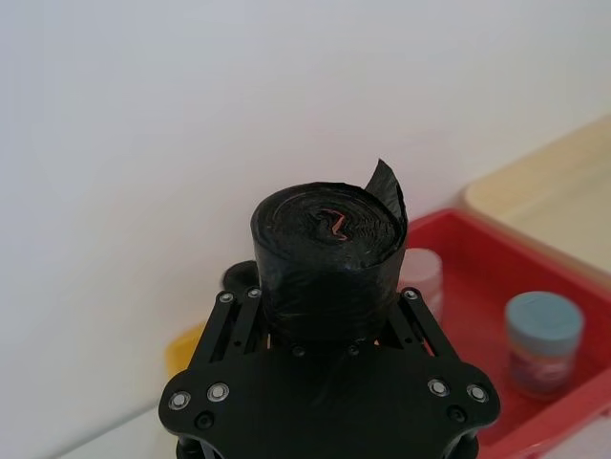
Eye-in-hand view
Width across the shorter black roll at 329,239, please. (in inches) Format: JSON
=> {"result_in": 1.9}
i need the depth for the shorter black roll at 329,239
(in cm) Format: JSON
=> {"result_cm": 11.9}
